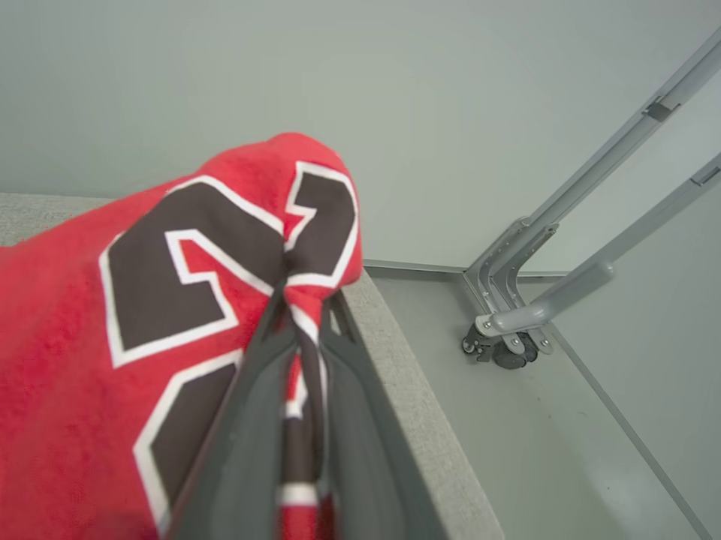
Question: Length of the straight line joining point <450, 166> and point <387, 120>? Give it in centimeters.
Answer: 16.5 cm

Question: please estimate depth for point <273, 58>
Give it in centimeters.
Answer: 39.5 cm

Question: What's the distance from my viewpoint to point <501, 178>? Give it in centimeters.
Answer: 70.1 cm

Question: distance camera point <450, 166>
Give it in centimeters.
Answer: 63.2 cm

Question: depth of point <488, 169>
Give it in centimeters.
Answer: 67.1 cm

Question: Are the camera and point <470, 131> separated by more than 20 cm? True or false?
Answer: True

